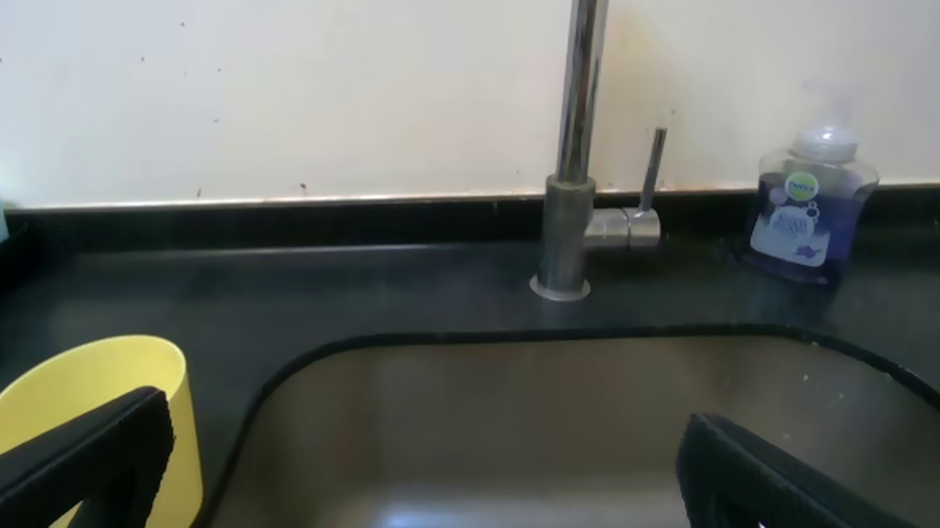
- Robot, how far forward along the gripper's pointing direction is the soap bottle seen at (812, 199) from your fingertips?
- 10.5 in
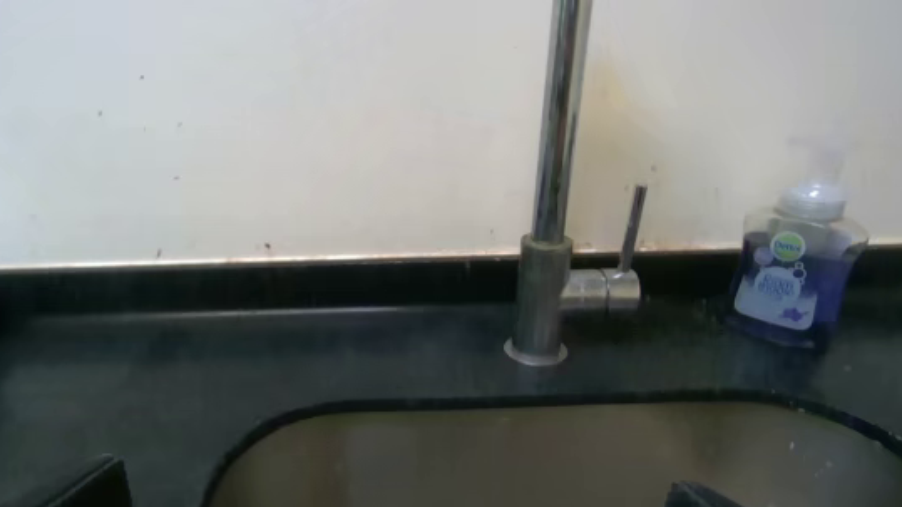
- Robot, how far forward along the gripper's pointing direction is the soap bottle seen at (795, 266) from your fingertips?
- 10.5 in
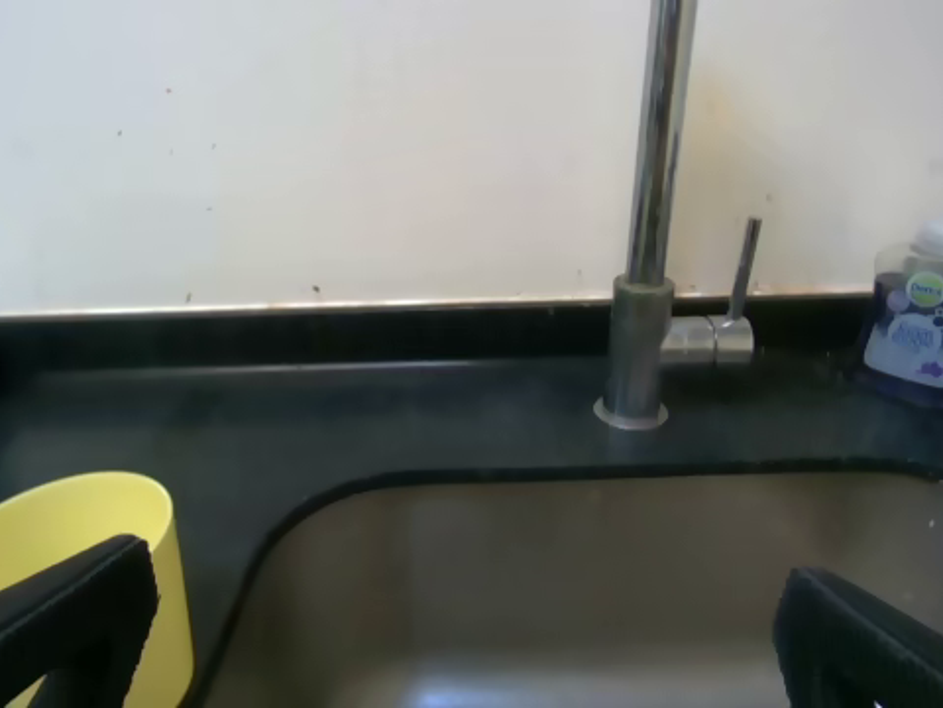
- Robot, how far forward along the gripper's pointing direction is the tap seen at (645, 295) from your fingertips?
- 9.7 in
